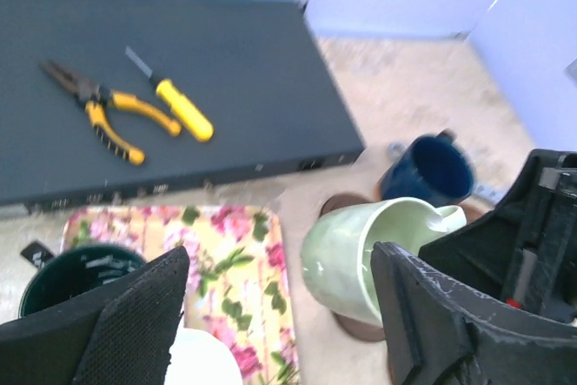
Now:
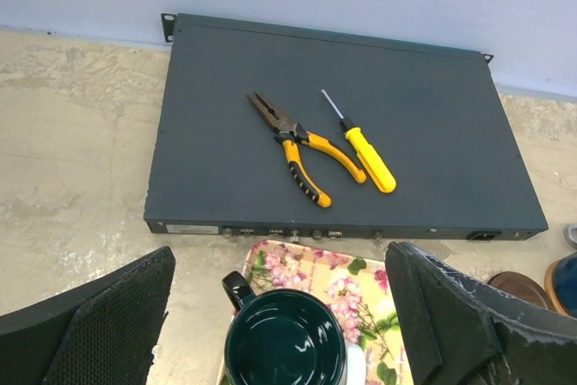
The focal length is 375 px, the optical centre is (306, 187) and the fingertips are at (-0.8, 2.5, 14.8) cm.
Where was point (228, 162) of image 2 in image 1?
[22, 135]
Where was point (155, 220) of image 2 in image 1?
out of view
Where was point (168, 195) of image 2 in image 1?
out of view
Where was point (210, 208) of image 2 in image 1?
[6, 186]
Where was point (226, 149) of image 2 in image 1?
[18, 122]
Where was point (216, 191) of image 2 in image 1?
[11, 167]
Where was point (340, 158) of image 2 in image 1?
[149, 114]
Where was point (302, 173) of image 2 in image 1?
[110, 134]
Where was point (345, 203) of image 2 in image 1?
[161, 157]
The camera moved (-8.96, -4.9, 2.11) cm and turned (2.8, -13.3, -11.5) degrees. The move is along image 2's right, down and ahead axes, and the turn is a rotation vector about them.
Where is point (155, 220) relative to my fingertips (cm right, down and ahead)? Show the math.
Same point in image 1: out of view, so can't triangulate
Depth by eye ≈ 34.9 cm
Right of the camera = (x - centre x) * depth / focal length = (155 - 306) * 34.9 / 375 = -14.1 cm
Down from the camera = (y - centre y) * depth / focal length = (220 - 187) * 34.9 / 375 = 3.1 cm
From the fingertips = (right, down, depth) - fingertips = (-14.1, 3.1, 34.9) - (-0.8, 2.5, 14.8) = (-13.3, 0.6, 20.1) cm
Between the fingers? no
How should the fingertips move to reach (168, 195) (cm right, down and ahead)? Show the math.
Same point in image 1: out of view, so can't triangulate
Depth by eye ≈ 35.8 cm
Right of the camera = (x - centre x) * depth / focal length = (168 - 306) * 35.8 / 375 = -13.2 cm
Down from the camera = (y - centre y) * depth / focal length = (195 - 187) * 35.8 / 375 = 0.8 cm
From the fingertips = (right, down, depth) - fingertips = (-13.2, 0.8, 35.8) - (-0.8, 2.5, 14.8) = (-12.4, -1.7, 21.0) cm
Between the fingers? no
